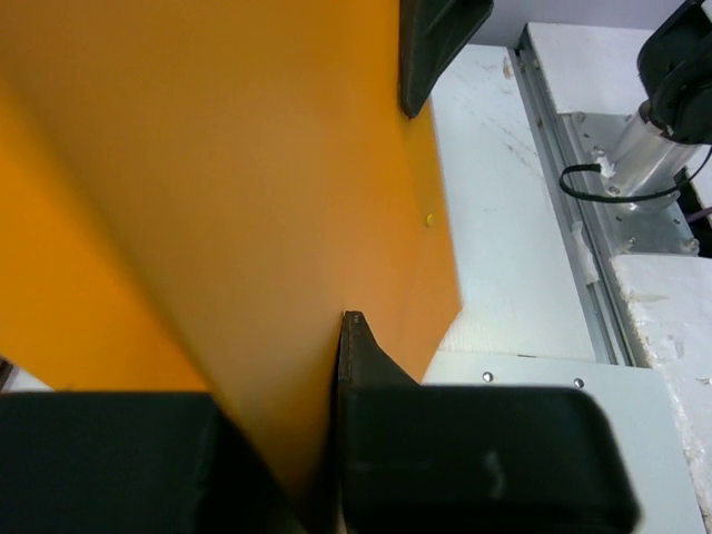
As for the surface at 388,156 and the surface at 402,260, the farther away is the surface at 402,260.
The surface at 460,292 is at a depth of 0.37 metres.
The image puts the surface at 309,116 at a depth of 0.12 metres.
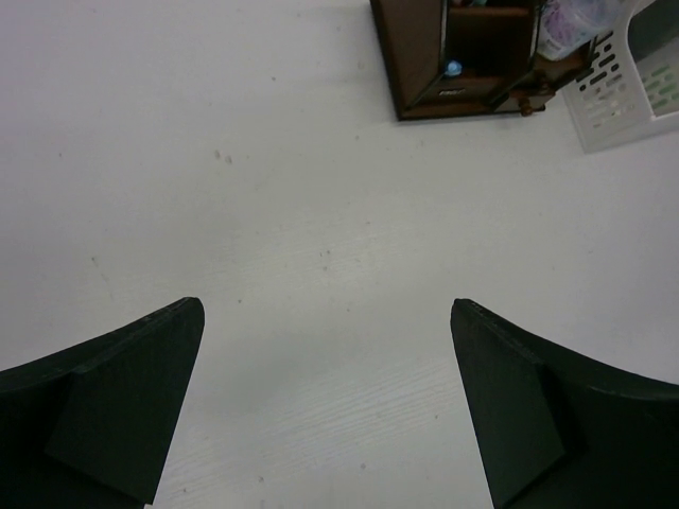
As for the white file rack located at 626,95 and the dark brown pen organizer located at 424,64, the farther away is the white file rack.
The surface at 198,403 is at a depth of 0.35 metres.
The image puts the surface at 502,355 at a depth of 0.10 metres.
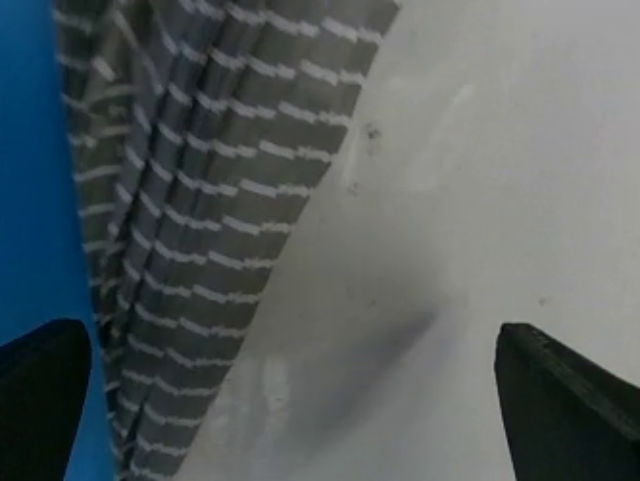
As for the surface at 143,24 and the surface at 383,170, the farther away is the surface at 383,170.
The striped cloth located at 218,112 is at a depth of 0.13 metres.
The image puts the surface at 158,152 at a depth of 0.13 metres.
